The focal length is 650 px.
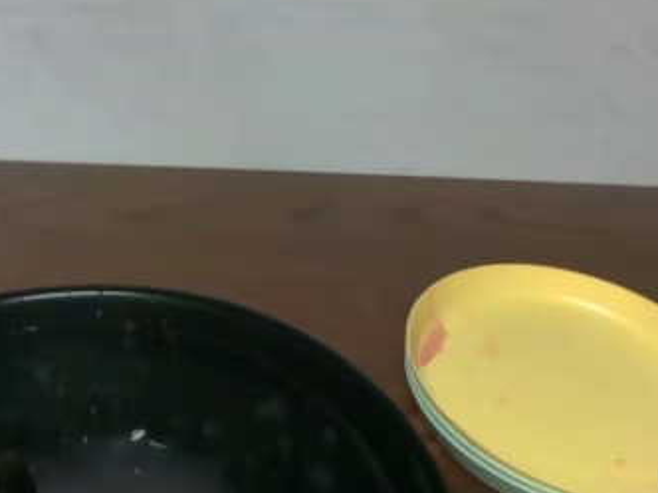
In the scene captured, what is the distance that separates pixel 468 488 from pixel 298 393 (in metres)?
0.097

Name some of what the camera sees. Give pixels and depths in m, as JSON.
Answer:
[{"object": "yellow plate", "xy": [577, 363], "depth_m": 0.371}, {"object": "round tray", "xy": [389, 452], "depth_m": 0.298}]

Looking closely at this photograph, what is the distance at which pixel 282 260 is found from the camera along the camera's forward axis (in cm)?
47.5

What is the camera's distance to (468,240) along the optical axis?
0.516m

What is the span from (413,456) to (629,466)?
0.111 m

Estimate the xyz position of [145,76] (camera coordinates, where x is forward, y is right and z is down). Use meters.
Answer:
(0.572, -0.161, -0.150)

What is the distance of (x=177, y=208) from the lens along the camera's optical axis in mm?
538

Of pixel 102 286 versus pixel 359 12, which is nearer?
pixel 102 286

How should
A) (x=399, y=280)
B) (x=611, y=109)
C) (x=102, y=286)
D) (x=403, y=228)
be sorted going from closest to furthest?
(x=102, y=286), (x=399, y=280), (x=403, y=228), (x=611, y=109)

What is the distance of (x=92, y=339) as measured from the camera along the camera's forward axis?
37.0 centimetres

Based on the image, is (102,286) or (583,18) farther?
(583,18)

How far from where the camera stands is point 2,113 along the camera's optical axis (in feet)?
1.913

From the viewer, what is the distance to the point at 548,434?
0.324m

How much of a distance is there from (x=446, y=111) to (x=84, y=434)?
427 millimetres

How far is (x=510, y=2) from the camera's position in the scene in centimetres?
55.5

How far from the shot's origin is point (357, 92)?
586mm

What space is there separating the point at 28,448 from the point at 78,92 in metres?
0.370

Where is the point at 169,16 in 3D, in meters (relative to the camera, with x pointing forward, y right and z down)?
(0.548, -0.134, -0.194)
